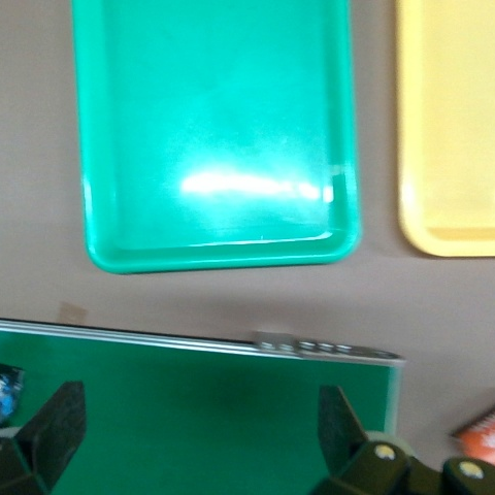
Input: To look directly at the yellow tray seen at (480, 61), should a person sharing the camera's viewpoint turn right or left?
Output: right
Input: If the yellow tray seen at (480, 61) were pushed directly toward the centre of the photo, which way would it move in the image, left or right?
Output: left
